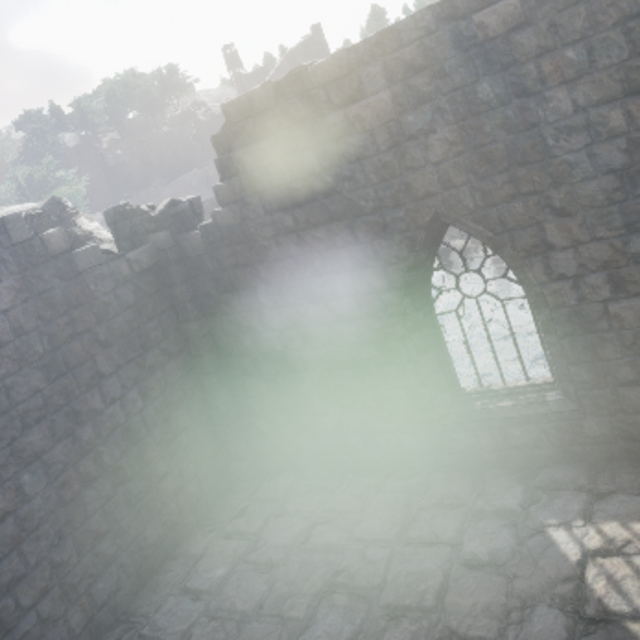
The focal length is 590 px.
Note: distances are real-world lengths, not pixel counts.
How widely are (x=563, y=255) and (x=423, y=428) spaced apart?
3.78 metres

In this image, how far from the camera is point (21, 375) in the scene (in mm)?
8696

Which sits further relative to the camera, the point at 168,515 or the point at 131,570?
the point at 168,515

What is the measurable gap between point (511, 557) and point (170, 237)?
7378 millimetres

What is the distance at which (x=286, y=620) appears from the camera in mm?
8589

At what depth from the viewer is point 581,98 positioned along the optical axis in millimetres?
6997

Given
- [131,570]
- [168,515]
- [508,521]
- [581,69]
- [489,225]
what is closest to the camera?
[581,69]

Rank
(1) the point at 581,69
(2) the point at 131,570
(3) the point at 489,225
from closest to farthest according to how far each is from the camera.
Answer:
(1) the point at 581,69
(3) the point at 489,225
(2) the point at 131,570

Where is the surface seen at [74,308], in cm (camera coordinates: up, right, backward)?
(23, -396, -949)

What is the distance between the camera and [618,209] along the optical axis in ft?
24.4

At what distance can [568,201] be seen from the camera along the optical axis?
7622 millimetres

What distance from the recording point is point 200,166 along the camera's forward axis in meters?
72.9

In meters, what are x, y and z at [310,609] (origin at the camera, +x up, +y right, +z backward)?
(-3.70, -0.15, -8.62)

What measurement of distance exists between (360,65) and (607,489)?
6689mm

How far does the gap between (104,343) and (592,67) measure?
8.30 metres

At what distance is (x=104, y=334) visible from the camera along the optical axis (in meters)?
9.94

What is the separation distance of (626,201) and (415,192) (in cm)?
269

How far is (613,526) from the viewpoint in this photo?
7.98 metres

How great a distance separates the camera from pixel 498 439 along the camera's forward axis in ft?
31.7

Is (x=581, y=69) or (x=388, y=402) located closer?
(x=581, y=69)

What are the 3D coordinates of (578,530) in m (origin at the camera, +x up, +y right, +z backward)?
(-2.54, 3.23, -8.14)

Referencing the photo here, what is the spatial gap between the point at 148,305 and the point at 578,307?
7112mm

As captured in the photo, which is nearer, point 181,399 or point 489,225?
point 489,225
